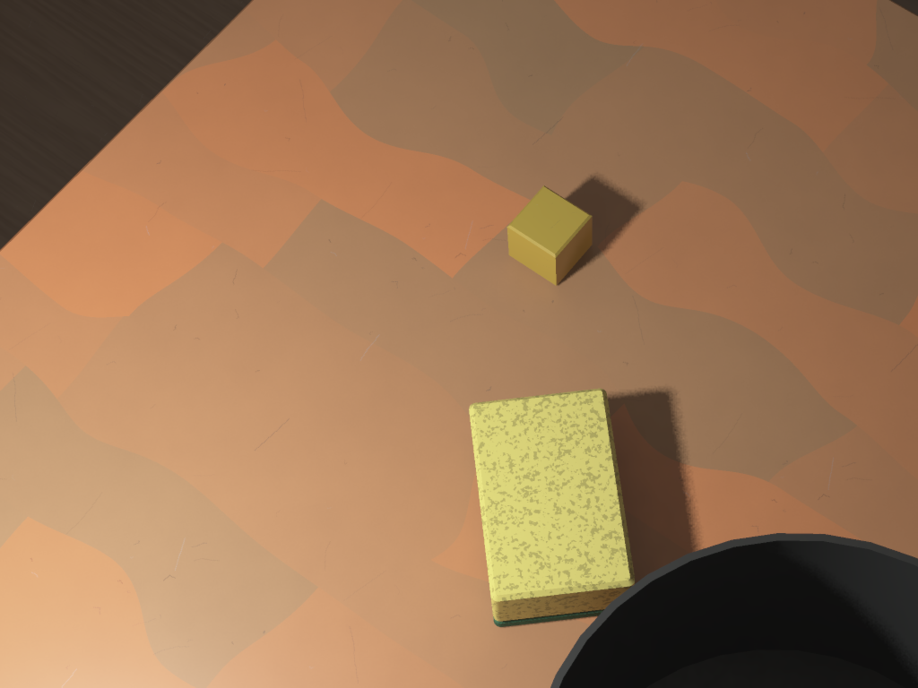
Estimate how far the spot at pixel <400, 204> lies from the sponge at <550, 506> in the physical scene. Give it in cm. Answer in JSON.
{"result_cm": 18.8}
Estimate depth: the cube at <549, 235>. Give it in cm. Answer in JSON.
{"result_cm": 97.4}
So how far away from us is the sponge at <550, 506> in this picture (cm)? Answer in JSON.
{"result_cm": 90.6}
